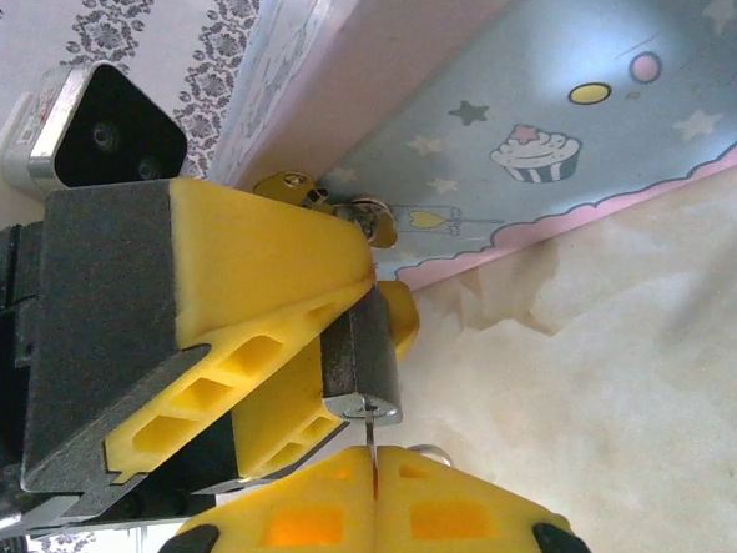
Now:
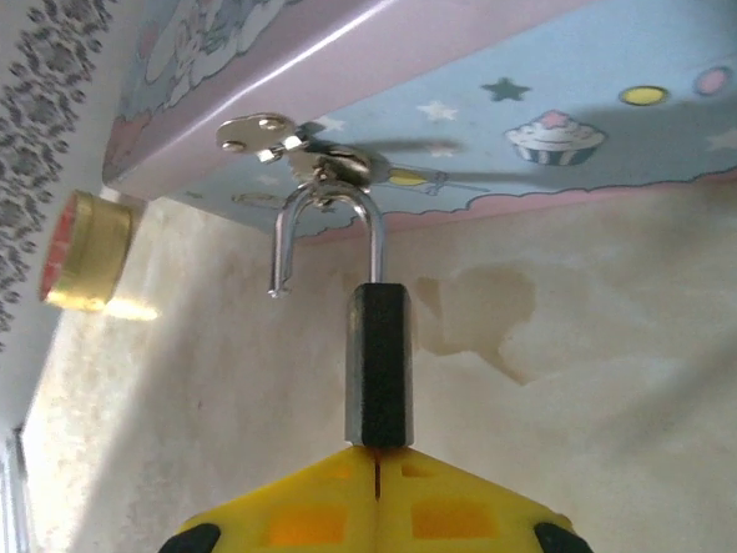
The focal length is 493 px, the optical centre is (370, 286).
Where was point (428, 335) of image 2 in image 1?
[471, 314]
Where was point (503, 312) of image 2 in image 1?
[532, 276]
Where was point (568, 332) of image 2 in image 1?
[588, 277]
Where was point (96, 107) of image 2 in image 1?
hidden
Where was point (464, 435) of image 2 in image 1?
[504, 395]
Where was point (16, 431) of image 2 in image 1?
hidden
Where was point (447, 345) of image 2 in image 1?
[487, 318]
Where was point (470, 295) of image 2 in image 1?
[505, 269]
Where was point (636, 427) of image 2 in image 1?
[656, 344]
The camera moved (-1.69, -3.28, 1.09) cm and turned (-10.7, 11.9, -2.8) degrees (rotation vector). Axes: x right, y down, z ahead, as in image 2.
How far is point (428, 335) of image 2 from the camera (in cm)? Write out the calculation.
In image 1: (471, 314)
Lens distortion: small
Corrected for the turn = (471, 314) rotated by (10.7, -11.9, 2.8) degrees = (368, 224)
Shift in y = 224 - 335 = -111 px
Pixels from centre = 224 - 286 = -62 px
Depth = (focal length · move down - pixels from centre · move ahead) / shift = (493 · (-3.28) - (-62) · 1.09) / (-111) = (-1617.04 - (-67.58)) / (-111) = -1549.46 / (-111) = 14.0 cm
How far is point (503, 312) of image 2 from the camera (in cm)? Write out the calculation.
In image 1: (532, 276)
Lens distortion: small
Corrected for the turn = (532, 276) rotated by (10.7, -11.9, 2.8) degrees = (429, 190)
Shift in y = 190 - 312 = -122 px
Pixels from centre = 190 - 286 = -96 px
Depth = (focal length · move down - pixels from centre · move ahead) / shift = (493 · (-3.28) - (-96) · 1.09) / (-122) = (-1617.04 - (-104.64)) / (-122) = -1512.4 / (-122) = 12.4 cm
